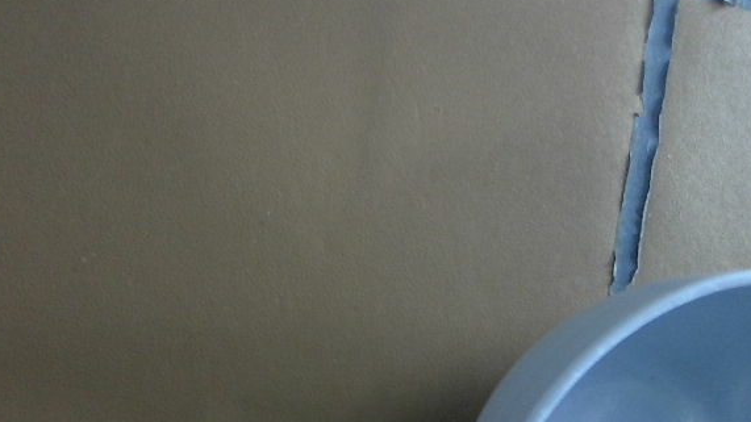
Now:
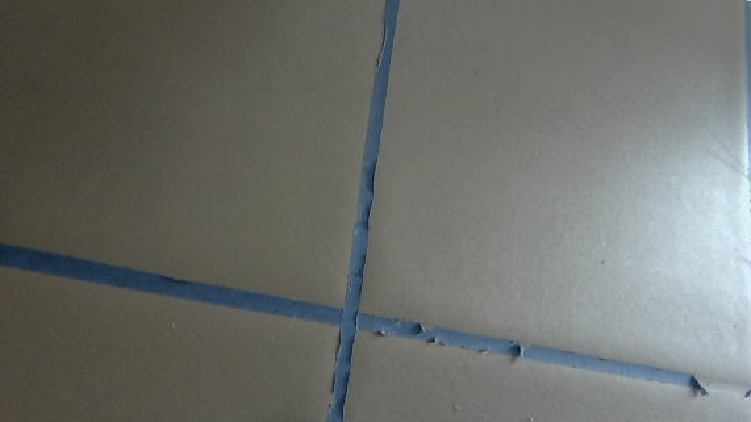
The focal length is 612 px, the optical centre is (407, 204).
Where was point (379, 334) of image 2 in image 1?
[720, 3]
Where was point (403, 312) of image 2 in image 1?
out of view
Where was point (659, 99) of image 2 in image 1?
out of view
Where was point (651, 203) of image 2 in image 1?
out of view
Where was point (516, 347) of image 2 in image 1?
out of view
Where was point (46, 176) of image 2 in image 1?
out of view
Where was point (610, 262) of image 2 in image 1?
out of view
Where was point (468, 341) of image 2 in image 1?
out of view
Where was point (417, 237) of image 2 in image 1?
out of view
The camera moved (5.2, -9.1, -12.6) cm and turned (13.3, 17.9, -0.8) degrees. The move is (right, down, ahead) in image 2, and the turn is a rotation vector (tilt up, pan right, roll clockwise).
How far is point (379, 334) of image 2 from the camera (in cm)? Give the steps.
Same point in image 1: (720, 3)
Lens distortion: small
Without the rotation = (720, 3) rotated by (-13.3, -17.9, 0.8) degrees = (499, 167)
Shift in y = 167 - 334 = -167 px
Pixels from centre = 167 - 204 = -37 px
Depth = (focal length * move down - pixels from centre * move ahead) / shift = (612 * (-9.1) - (-37) * (-12.6)) / (-167) = (-5569.2 - 466.2) / (-167) = -6035.4 / (-167) = 36.1 cm
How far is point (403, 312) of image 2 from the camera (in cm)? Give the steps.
Same point in image 1: out of view, so can't triangulate
Depth by eye: about 37.3 cm
